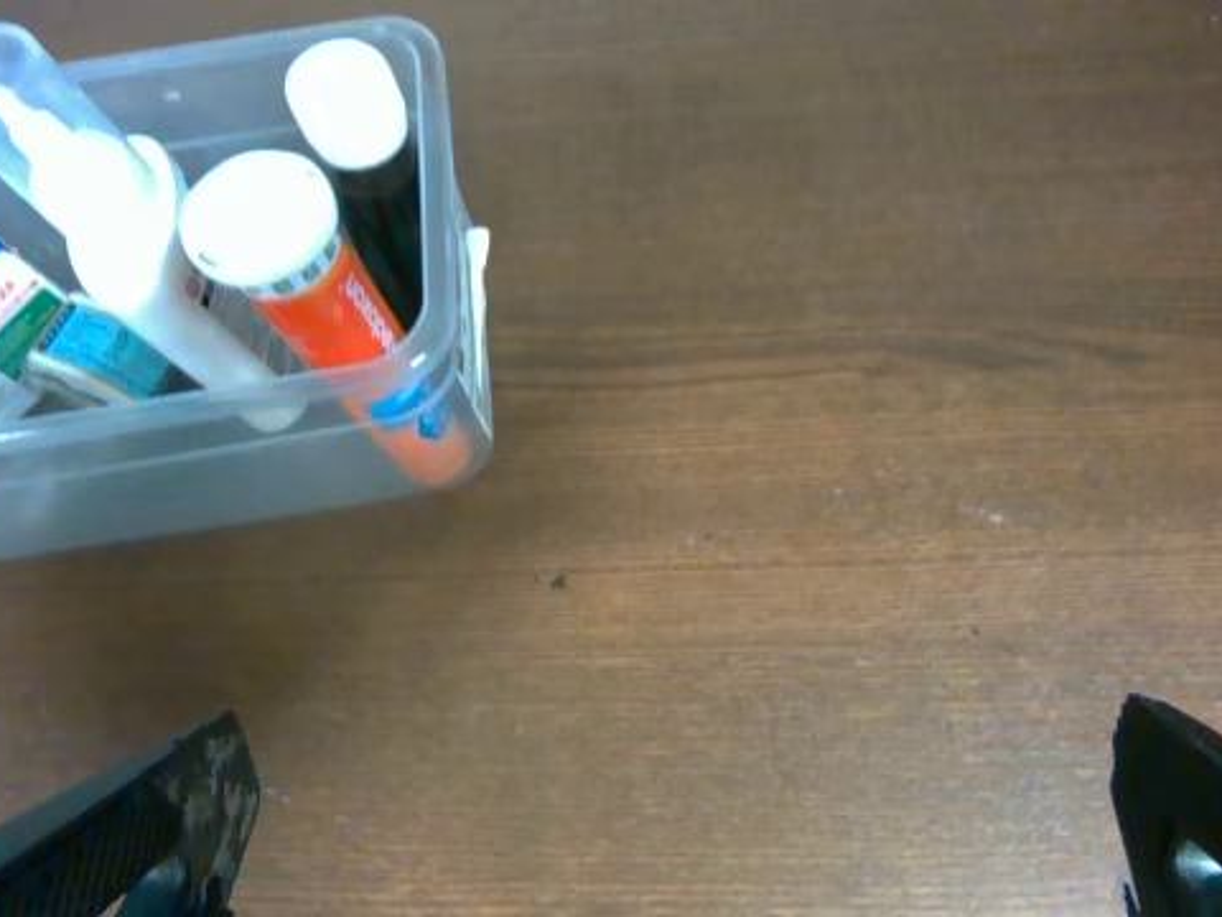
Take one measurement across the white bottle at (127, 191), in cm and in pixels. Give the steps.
True size ≈ 3.8 cm
Edges: (67, 244), (167, 156)
Size in pixels = √((167 − 67)² + (244 − 156)²) = 133 px
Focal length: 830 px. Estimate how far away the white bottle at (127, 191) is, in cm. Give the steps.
Distance = focal length × true size / size in pixels = 830 × 3.8 / 133 = 23.7 cm
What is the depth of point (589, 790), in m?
0.263
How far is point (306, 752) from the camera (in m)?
0.273
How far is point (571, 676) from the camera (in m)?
0.277
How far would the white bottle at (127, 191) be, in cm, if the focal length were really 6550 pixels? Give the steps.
Distance = focal length × true size / size in pixels = 6550 × 3.8 / 133 = 187.1 cm
